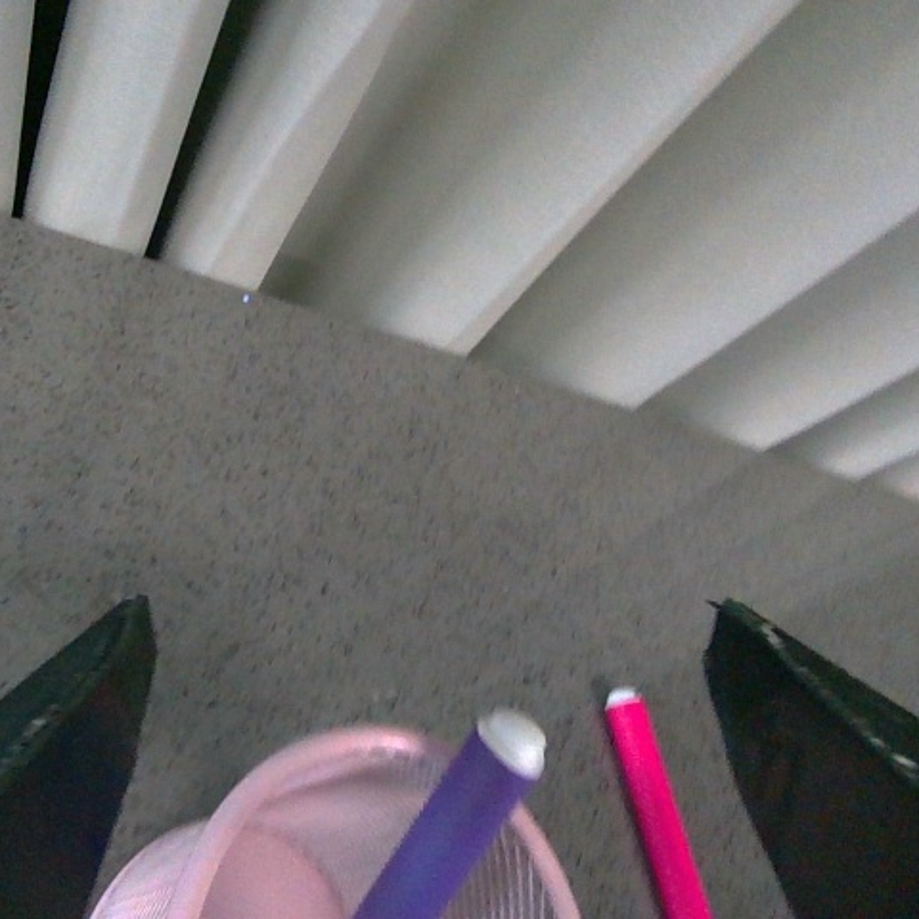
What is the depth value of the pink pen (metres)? Around 0.292 meters
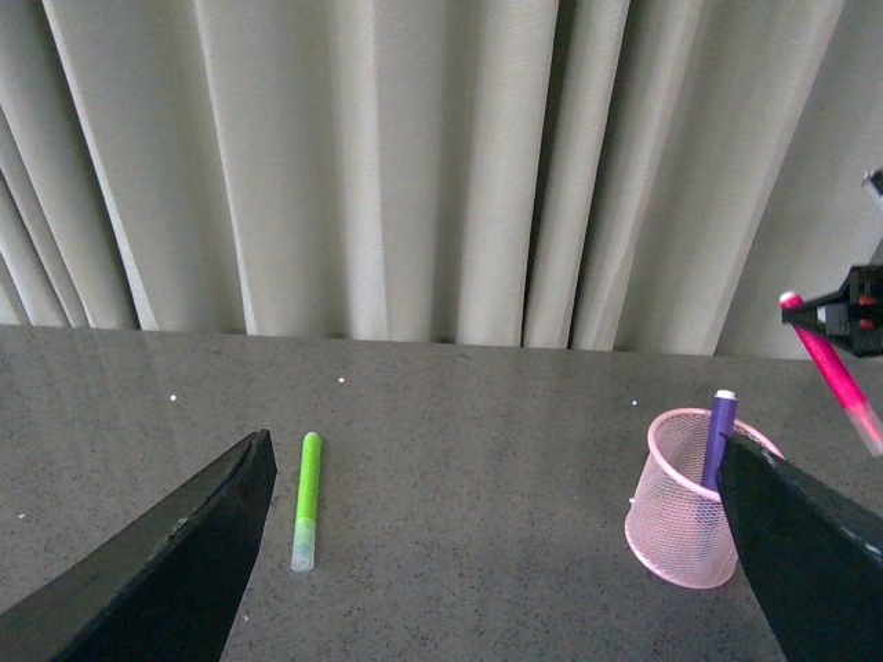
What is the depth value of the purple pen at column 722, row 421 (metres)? Around 0.391 meters
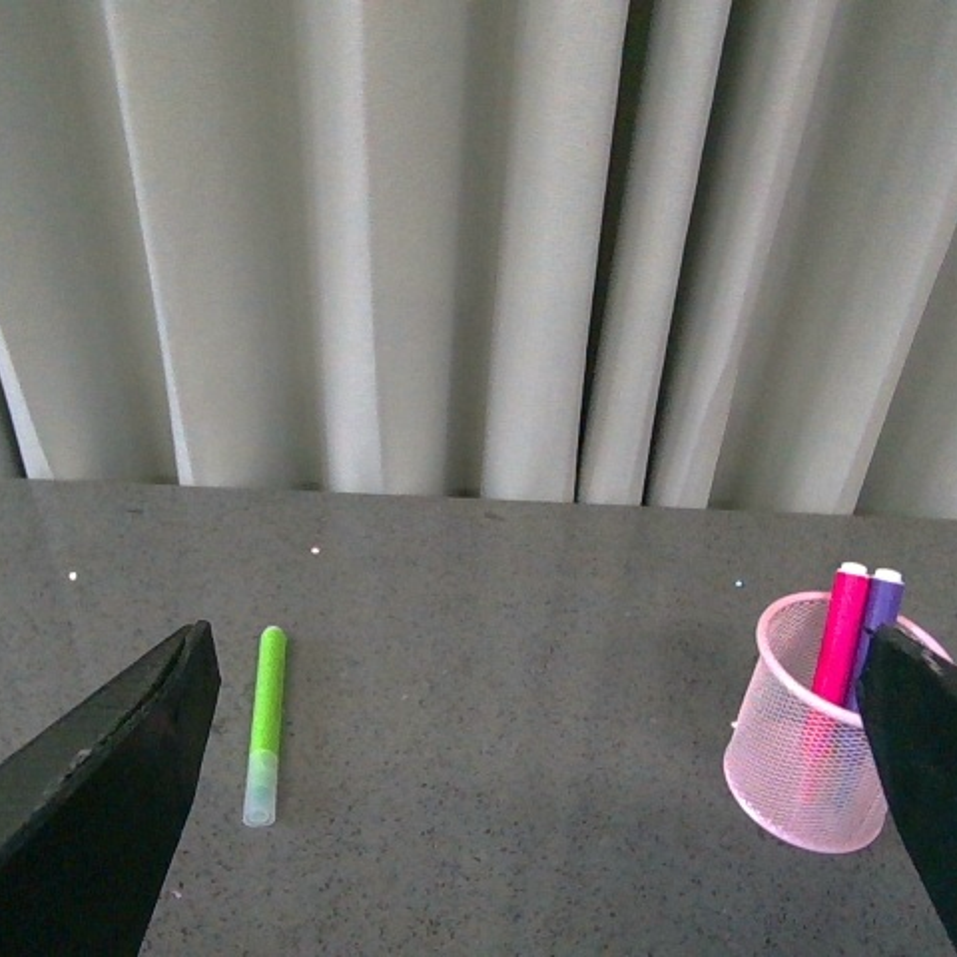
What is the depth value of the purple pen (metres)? Around 0.363 meters
